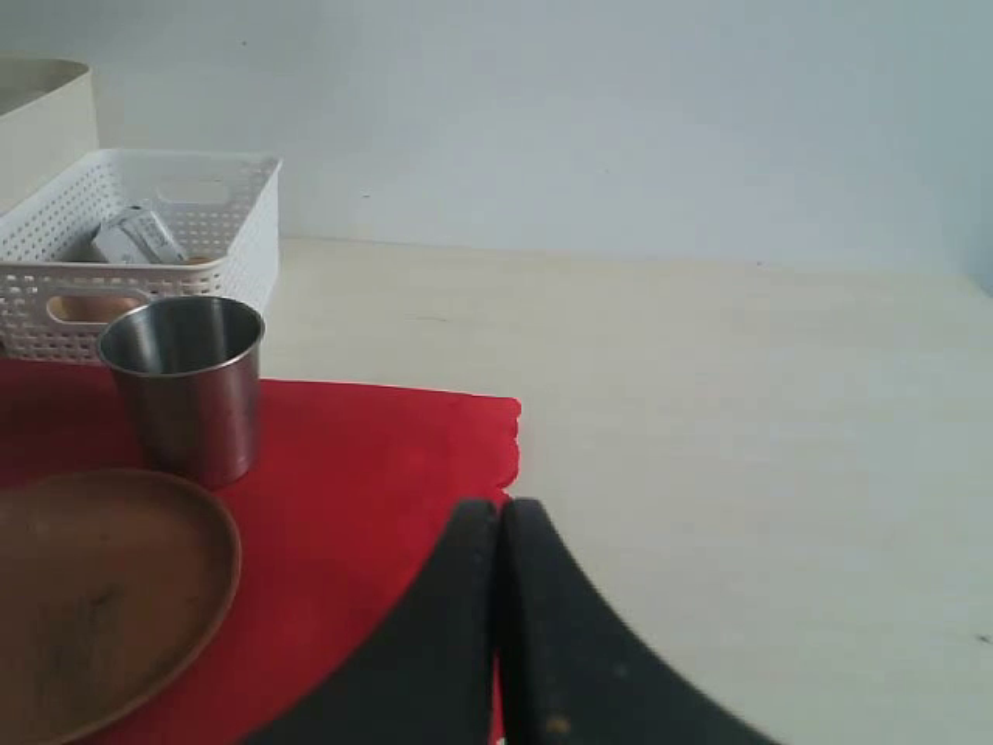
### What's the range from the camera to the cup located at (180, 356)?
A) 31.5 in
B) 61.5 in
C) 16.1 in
C

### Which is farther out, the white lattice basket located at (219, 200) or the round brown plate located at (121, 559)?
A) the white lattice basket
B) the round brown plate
A

